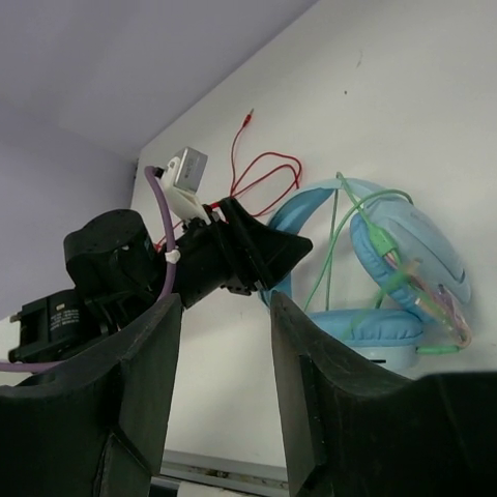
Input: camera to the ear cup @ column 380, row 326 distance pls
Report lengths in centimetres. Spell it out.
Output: thirty-two centimetres
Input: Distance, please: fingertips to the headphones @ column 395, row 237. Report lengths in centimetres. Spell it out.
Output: twenty-one centimetres
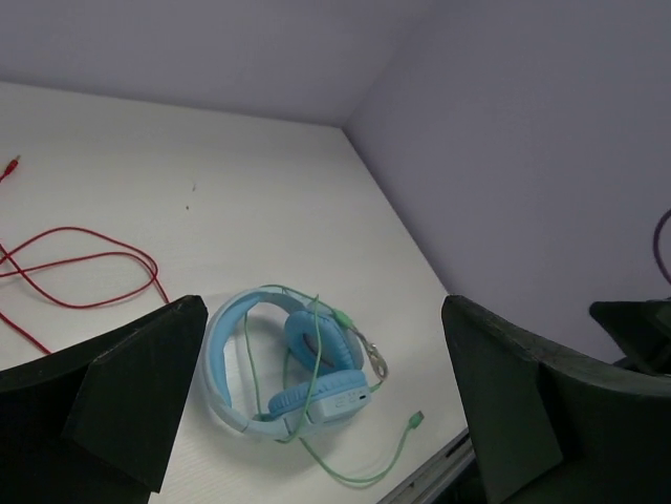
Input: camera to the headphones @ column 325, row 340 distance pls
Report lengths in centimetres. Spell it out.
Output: fifty centimetres
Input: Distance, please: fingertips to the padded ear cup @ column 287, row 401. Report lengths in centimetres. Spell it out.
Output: thirty-two centimetres
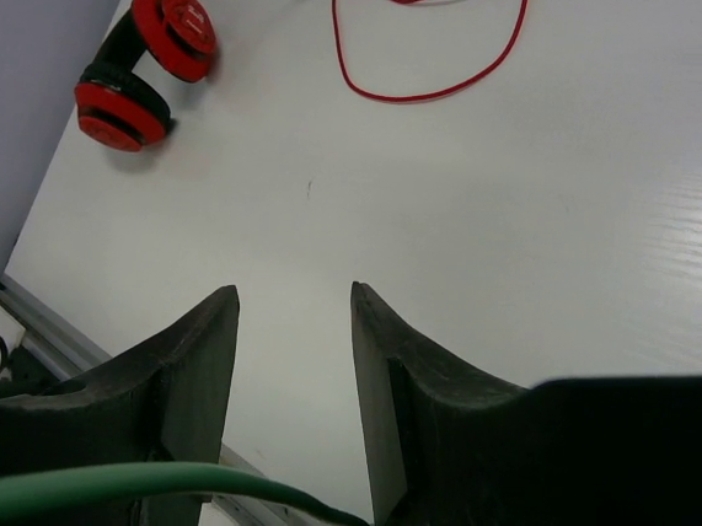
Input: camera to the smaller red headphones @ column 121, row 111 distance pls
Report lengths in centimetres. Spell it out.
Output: forty-two centimetres
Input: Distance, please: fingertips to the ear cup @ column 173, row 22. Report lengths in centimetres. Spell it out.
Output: thirty-four centimetres
